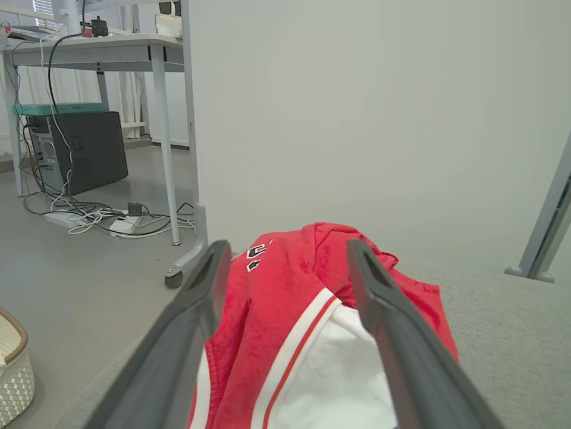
Depth-wise, pixel (x=308, y=289) or pixel (x=434, y=198): which comes first?
A: pixel (x=308, y=289)
B: pixel (x=434, y=198)
A
How far is pixel (x=469, y=95) from me, looking through this camera?
A: 29.6 cm
B: 13.7 cm
C: 64.0 cm
D: 138.2 cm
C
How far is pixel (x=434, y=198) away from pixel (x=452, y=386)?
A: 76.5 cm
B: 159.2 cm
A
